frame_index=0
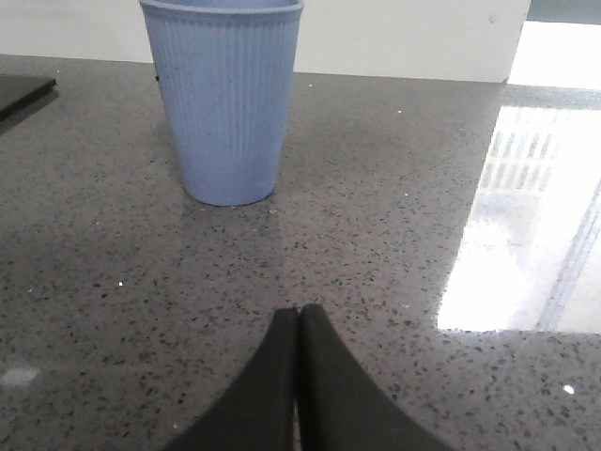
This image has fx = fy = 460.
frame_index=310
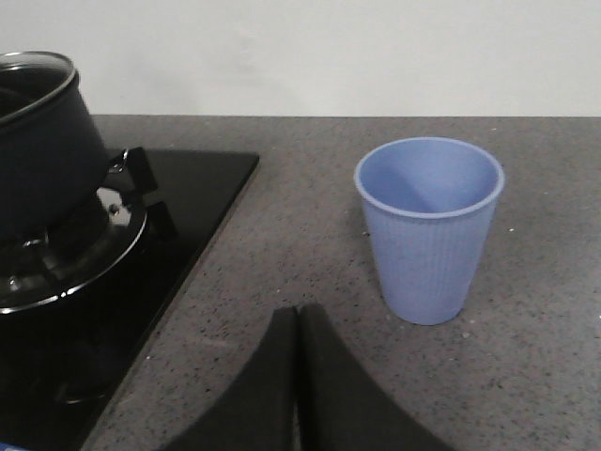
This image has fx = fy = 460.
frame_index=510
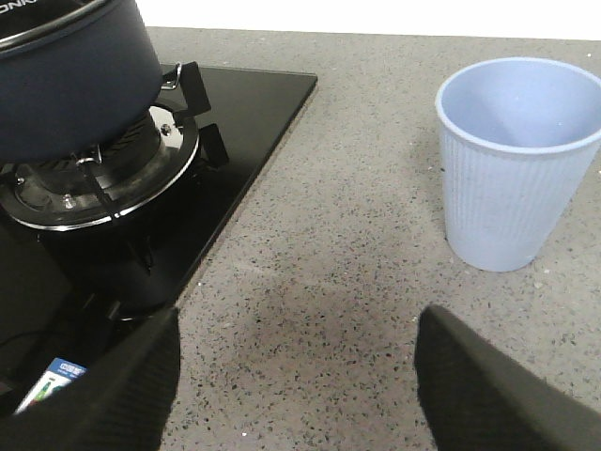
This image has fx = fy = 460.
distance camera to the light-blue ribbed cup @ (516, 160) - 210mm
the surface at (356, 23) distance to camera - 539mm
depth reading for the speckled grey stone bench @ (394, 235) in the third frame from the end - 256mm
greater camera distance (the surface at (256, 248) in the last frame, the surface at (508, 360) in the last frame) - The surface at (256, 248) in the last frame
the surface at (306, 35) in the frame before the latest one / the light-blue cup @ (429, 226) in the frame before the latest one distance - 357mm
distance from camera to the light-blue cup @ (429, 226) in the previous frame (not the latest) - 242mm
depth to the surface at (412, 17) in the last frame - 513mm
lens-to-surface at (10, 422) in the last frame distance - 68mm
